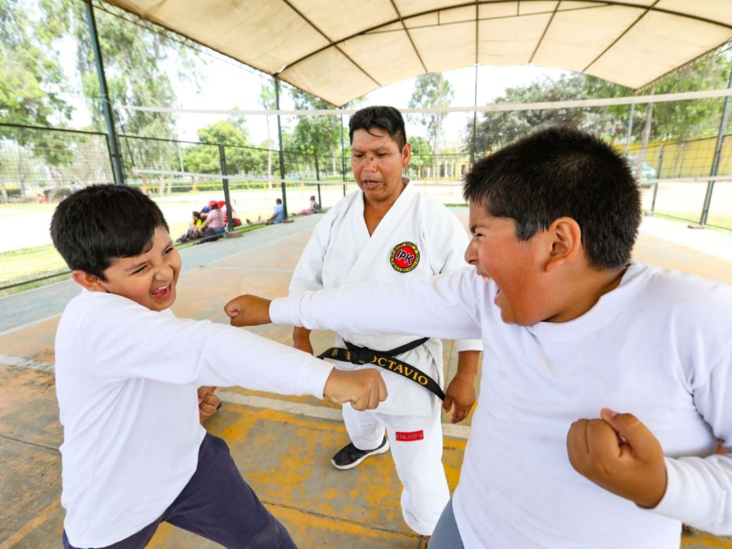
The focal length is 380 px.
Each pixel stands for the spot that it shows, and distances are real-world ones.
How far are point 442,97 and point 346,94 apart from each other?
2240 cm

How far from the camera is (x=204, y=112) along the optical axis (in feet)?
19.6

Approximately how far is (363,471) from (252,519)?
0.86m

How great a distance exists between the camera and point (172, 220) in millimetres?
13311

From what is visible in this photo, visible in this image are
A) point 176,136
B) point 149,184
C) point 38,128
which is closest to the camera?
point 38,128

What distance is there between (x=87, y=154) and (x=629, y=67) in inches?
474

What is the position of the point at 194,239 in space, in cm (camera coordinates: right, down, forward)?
(-407, -84, 912)

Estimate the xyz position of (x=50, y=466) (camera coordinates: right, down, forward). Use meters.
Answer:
(-1.75, 1.07, 2.15)

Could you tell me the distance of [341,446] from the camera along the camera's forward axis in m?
2.29

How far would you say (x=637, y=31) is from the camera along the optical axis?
25.3 feet

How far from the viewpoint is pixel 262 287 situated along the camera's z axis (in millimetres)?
5168

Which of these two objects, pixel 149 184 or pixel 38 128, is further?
pixel 149 184

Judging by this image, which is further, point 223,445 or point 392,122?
point 392,122

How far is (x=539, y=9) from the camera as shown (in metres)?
7.54

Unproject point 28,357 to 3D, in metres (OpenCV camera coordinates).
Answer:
(-2.95, 0.72, 3.38)

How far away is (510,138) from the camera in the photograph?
90.6 feet

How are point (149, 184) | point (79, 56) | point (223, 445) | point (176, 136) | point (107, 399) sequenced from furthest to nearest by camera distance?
point (176, 136) → point (79, 56) → point (149, 184) → point (223, 445) → point (107, 399)

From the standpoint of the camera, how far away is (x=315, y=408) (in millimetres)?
2688

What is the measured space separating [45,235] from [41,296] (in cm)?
627

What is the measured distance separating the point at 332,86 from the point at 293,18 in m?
3.85

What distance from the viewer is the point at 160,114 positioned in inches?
771

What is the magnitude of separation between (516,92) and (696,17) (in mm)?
25683
